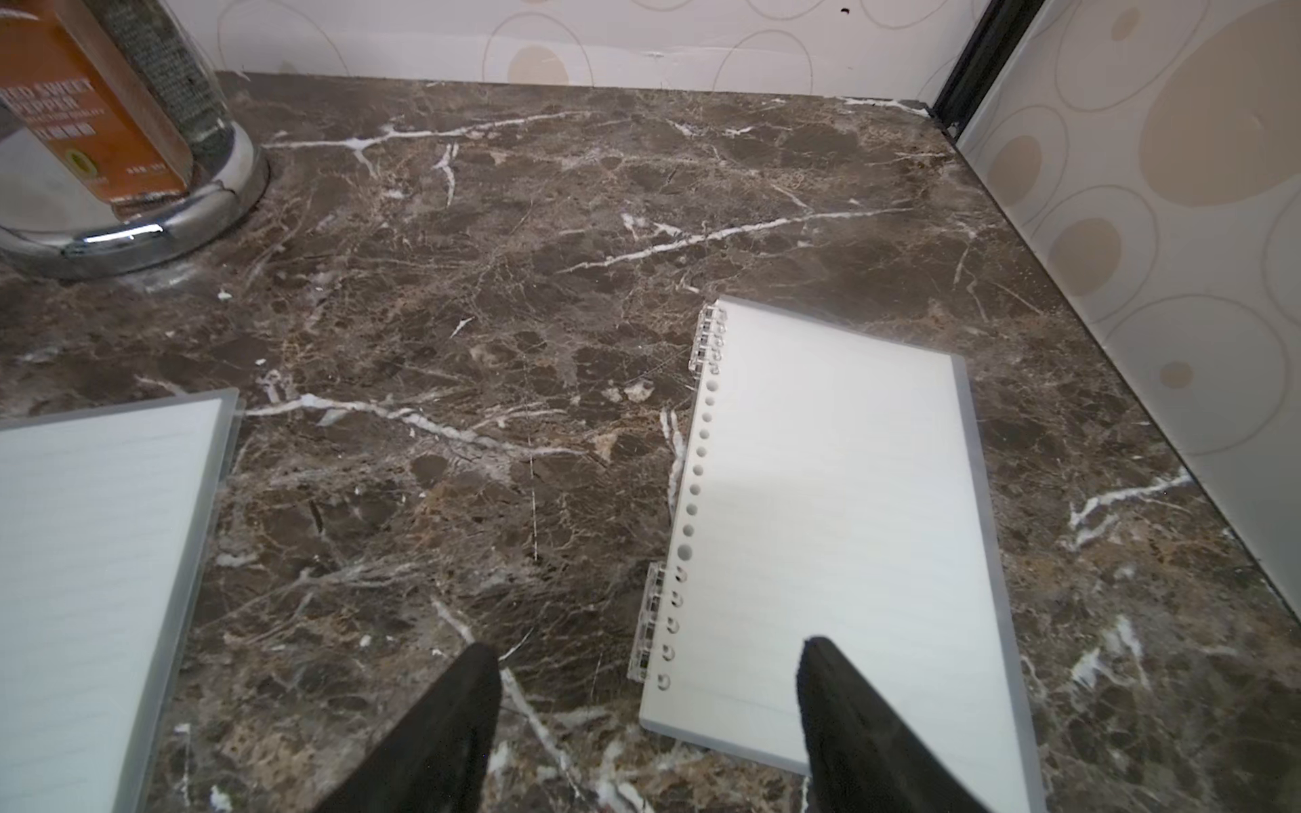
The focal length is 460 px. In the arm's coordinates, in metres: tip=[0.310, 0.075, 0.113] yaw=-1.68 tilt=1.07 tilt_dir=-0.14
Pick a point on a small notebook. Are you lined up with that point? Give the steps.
Small notebook: pixel (833, 523)
Spot straight below the gripper: (636, 697)
Gap right in the picture ≈ 0.093 m
Gap up in the picture ≈ 0.068 m
Picture right, in the arm's axes = (cos(yaw), sin(yaw)) = (cos(-1.68), sin(-1.68)) = (-0.109, -0.994)
Picture up, in the arm's axes = (-sin(yaw), cos(yaw)) = (0.994, -0.109)
Move = gap right × picture right + gap up × picture up = 0.093 × (-0.109, -0.994) + 0.068 × (0.994, -0.109) = (0.057, -0.100) m
Goal = tip + move = (0.310, 0.075) + (0.057, -0.100) = (0.367, -0.025) m
Distance to move = √(0.057² + (-0.100)²) = 0.115 m
Lined up (within 0.02 m)? 0.115 ≥ 0.02, so no
